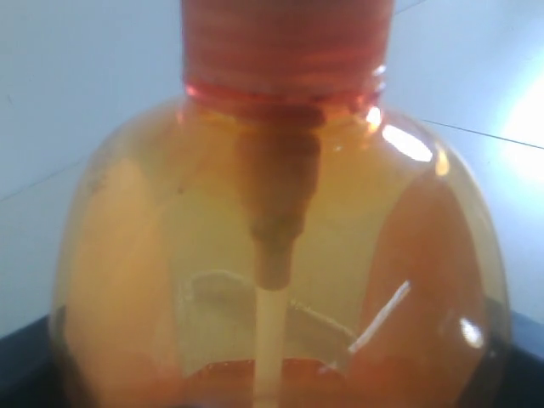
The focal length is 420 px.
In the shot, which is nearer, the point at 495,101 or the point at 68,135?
the point at 68,135

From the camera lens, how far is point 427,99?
62.6cm

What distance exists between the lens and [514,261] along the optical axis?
1.133ft

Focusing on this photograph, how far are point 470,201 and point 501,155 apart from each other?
11.2 centimetres

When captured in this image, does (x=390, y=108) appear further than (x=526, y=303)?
Yes

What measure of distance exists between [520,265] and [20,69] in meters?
0.494

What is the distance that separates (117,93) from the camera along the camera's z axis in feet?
1.710

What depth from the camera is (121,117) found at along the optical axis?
0.537m

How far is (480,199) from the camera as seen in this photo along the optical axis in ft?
1.364

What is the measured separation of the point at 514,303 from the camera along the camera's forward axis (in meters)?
0.311

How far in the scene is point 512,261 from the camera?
345 mm

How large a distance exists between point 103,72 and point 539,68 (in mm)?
689

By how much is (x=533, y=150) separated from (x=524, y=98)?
0.166 meters

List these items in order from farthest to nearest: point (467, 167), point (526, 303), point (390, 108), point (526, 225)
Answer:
point (390, 108)
point (467, 167)
point (526, 225)
point (526, 303)

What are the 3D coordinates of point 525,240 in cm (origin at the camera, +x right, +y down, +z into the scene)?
(22.0, 4.8, 36.5)

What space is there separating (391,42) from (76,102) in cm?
65.5

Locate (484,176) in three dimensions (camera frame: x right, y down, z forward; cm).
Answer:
(23.0, -0.9, 45.2)

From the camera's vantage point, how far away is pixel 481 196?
1.378 feet

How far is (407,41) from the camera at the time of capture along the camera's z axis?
89.0 cm

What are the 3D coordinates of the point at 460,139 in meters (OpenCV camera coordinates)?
(0.234, -0.056, 0.520)

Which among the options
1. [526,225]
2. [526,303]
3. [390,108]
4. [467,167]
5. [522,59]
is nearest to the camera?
[526,303]

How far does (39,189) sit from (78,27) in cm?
18.1
